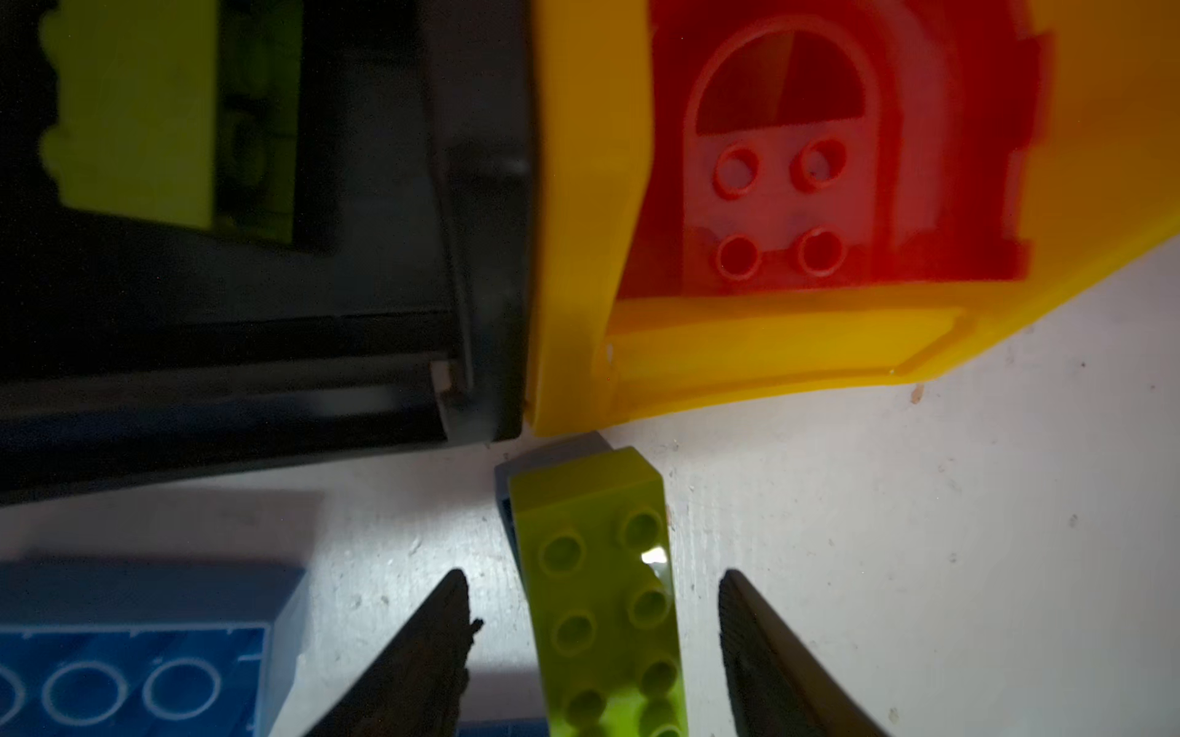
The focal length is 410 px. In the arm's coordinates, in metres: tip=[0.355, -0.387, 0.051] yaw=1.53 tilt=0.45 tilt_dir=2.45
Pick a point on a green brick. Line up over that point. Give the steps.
Green brick: pixel (600, 613)
Going straight down, the gripper lands at: (589, 600)
Gap right in the image ≈ -0.001 m
Gap up in the image ≈ 0.004 m
Image right, in the arm's axes = (cos(yaw), sin(yaw)) = (cos(1.53), sin(1.53)) = (0.041, 0.999)
Image up, in the arm's axes = (-sin(yaw), cos(yaw)) = (-0.999, 0.041)
Move = gap right × image right + gap up × image up = -0.001 × (0.041, 0.999) + 0.004 × (-0.999, 0.041) = (-0.004, -0.001) m
Goal = tip + move = (0.355, -0.387) + (-0.004, -0.001) = (0.351, -0.388) m
Length of the move = √((-0.004)² + (-0.001)²) = 0.004 m
Already lined up (within 0.02 m)? 0.004 < 0.02, so yes
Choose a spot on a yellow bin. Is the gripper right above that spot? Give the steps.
Yellow bin: pixel (575, 255)
Going straight down, the gripper lands at: (589, 600)
Gap right in the image ≈ -0.014 m
Gap up in the image ≈ 0.067 m
Image right, in the arm's axes = (cos(yaw), sin(yaw)) = (cos(1.53), sin(1.53)) = (0.041, 0.999)
Image up, in the arm's axes = (-sin(yaw), cos(yaw)) = (-0.999, 0.041)
Move = gap right × image right + gap up × image up = -0.014 × (0.041, 0.999) + 0.067 × (-0.999, 0.041) = (-0.068, -0.011) m
Goal = tip + move = (0.355, -0.387) + (-0.068, -0.011) = (0.287, -0.398) m
Length of the move = √((-0.068)² + (-0.011)²) = 0.069 m
Lined up (within 0.02 m)? 0.069 ≥ 0.02, so no
